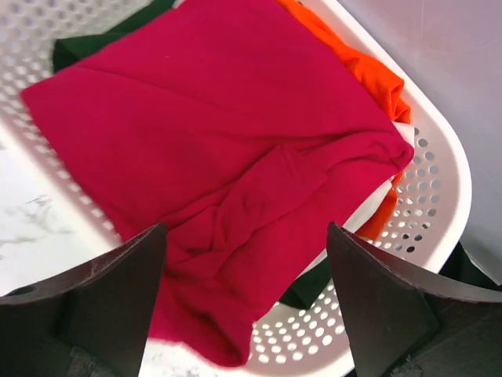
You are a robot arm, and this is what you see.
* **side shift to align with the red cloth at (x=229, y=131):** 12 mm to the left.
* **forward distance from the jaw tips along the gripper's pointing direction to the red cloth:** 98 mm.
